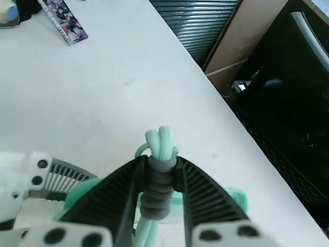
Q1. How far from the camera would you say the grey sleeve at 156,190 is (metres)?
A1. The grey sleeve at 156,190 has a depth from the camera of 0.131 metres.

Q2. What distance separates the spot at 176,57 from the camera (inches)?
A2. Along the camera's viewing axis, the spot at 176,57 is 22.7 inches out.

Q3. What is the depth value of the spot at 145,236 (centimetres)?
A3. Seen from the camera, the spot at 145,236 lies at a depth of 14.2 centimetres.

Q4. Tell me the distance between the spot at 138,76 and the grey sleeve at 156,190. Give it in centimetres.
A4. The grey sleeve at 156,190 lies at a distance from the spot at 138,76 of about 39.3 centimetres.

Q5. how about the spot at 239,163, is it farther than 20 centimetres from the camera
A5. yes

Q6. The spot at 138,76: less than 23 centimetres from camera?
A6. no

